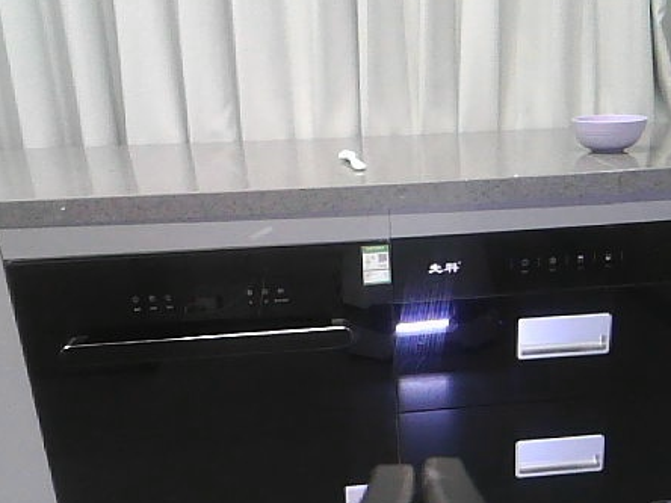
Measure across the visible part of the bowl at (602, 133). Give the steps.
True size: about 11.4 cm
Edges: (575, 133), (641, 133)
Apparent size = 641 - 575 = 66 px
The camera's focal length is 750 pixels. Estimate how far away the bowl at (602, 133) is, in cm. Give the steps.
Distance from the camera = focal length * true size / apparent size = 750 * 11.4 / 66 = 129.5 cm
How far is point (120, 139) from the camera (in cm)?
173.6
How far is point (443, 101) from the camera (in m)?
1.753
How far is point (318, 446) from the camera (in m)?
1.314
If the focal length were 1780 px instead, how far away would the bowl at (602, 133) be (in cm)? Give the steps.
Distance from the camera = focal length * true size / apparent size = 1780 * 11.4 / 66 = 307.5 cm
